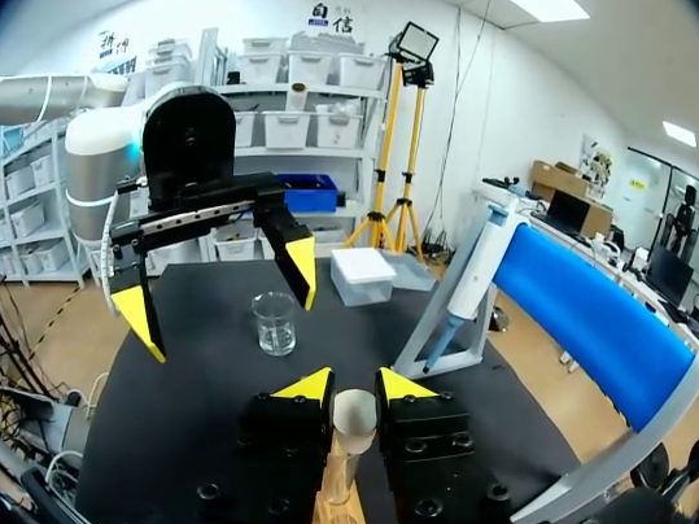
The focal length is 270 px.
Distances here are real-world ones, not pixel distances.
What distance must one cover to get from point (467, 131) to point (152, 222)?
9.122 feet

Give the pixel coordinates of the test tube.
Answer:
[349, 442]

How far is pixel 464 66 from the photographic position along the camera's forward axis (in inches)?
76.33

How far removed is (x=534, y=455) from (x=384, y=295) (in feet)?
1.366

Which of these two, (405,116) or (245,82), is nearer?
(245,82)

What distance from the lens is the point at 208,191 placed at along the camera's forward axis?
0.171 metres

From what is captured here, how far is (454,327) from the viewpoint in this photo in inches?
10.87

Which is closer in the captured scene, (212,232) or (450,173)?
(212,232)

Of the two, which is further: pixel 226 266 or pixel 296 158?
pixel 296 158

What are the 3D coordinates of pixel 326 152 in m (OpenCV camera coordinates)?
(-0.151, -0.698, 1.642)

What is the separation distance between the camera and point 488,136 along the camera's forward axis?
7.683 ft

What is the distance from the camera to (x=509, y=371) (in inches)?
15.50

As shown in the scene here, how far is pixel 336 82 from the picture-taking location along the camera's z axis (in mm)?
1559

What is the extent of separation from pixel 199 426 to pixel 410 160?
1.994 m

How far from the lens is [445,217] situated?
2.660m

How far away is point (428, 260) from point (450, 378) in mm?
2282

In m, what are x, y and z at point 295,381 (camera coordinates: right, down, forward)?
(-0.080, 0.173, 0.365)

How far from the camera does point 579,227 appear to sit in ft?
4.687
